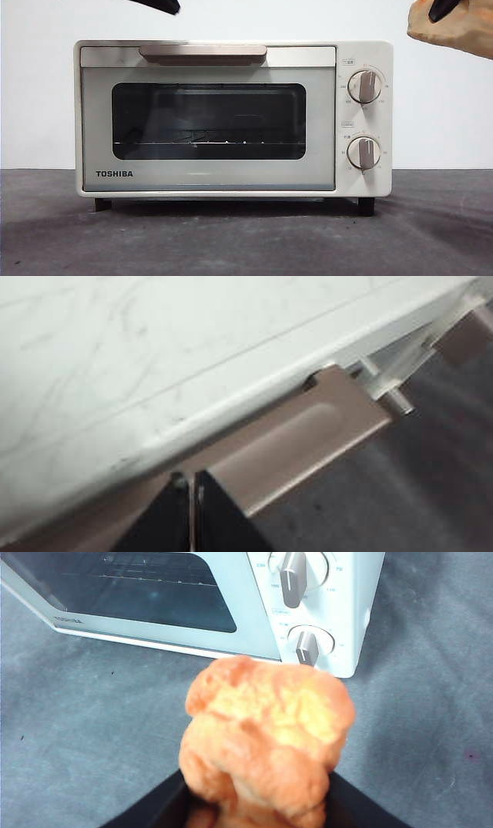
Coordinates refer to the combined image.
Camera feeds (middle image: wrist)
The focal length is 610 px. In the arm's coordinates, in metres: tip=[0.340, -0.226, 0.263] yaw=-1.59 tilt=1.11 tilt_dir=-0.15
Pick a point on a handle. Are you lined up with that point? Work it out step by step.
Handle: at (305, 445)
Going straight down, the gripper lands at: (169, 547)
Error right in the picture ≈ 0.043 m
Error up in the picture ≈ 0.040 m
Picture right, in the arm's axes = (cos(yaw), sin(yaw)) = (cos(-1.59), sin(-1.59)) = (-0.019, -1.000)
Picture up, in the arm's axes = (-sin(yaw), cos(yaw)) = (1.000, -0.019)
Move = error right × picture right + error up × picture up = 0.043 × (-0.019, -1.000) + 0.040 × (1.000, -0.019) = (0.039, -0.044) m
New position = tip + move = (0.340, -0.226) + (0.039, -0.044) = (0.379, -0.270) m
Distance to move = √(0.039² + (-0.044)²) = 0.059 m
Lined up (within 0.02 m)? 0.059 ≥ 0.02, so no
